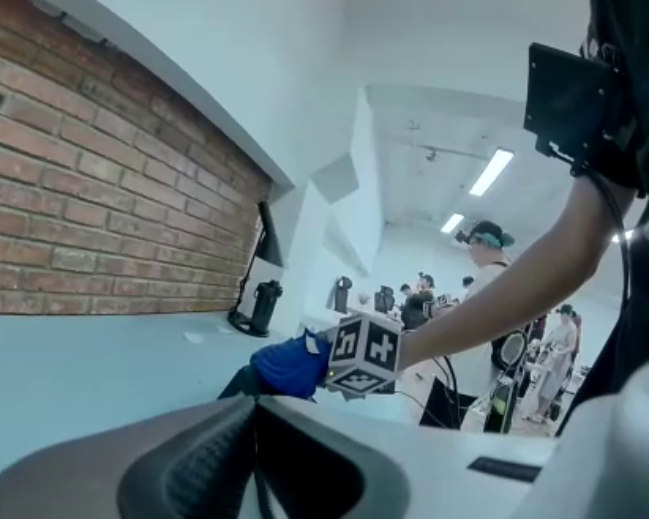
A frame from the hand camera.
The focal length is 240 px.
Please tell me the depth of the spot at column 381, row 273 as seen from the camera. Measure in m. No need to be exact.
6.06 metres.
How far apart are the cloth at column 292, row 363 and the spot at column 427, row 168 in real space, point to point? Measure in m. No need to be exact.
4.42 metres.
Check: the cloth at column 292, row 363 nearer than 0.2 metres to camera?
Nope.
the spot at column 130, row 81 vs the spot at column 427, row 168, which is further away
The spot at column 427, row 168.
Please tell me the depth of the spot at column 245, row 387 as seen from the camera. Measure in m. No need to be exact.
0.34 metres.
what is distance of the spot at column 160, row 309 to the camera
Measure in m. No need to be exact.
0.65 metres.
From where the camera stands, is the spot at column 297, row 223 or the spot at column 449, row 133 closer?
The spot at column 297, row 223.
